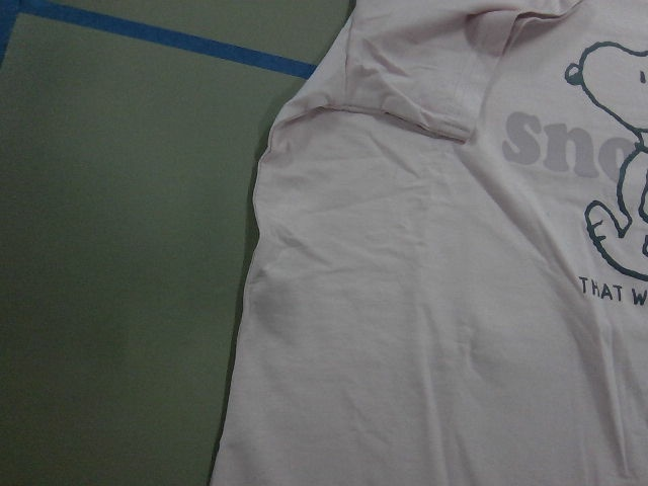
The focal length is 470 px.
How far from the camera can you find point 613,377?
11.06 inches

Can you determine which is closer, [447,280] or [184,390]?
[184,390]

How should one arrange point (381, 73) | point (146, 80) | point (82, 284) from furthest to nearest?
point (381, 73)
point (146, 80)
point (82, 284)

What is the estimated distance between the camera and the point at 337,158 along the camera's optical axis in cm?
27.4

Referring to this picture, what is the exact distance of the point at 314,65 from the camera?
28.2 cm

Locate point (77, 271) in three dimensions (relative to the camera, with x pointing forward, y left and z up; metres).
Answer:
(0.240, 0.126, -0.013)

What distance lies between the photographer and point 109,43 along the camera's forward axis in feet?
0.862

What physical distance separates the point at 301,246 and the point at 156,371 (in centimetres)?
9.9

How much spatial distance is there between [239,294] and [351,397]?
0.269 feet

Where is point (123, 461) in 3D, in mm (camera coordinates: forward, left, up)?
(230, 99, -105)

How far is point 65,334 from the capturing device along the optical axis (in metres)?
0.234

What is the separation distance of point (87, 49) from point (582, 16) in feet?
1.045

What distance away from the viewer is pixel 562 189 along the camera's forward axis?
0.296 metres

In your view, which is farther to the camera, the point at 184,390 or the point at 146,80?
the point at 146,80

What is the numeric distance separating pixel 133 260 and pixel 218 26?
0.473 feet

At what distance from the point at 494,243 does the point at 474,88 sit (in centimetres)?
9.9

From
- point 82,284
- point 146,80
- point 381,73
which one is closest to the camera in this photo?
point 82,284

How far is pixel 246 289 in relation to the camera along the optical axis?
253 millimetres

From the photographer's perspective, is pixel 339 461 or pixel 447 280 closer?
pixel 339 461

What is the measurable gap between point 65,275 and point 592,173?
0.316m

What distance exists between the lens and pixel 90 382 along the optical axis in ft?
0.764

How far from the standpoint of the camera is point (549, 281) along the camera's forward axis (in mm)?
284

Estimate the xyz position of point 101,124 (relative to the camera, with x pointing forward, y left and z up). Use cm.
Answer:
(25.4, 12.0, 6.6)
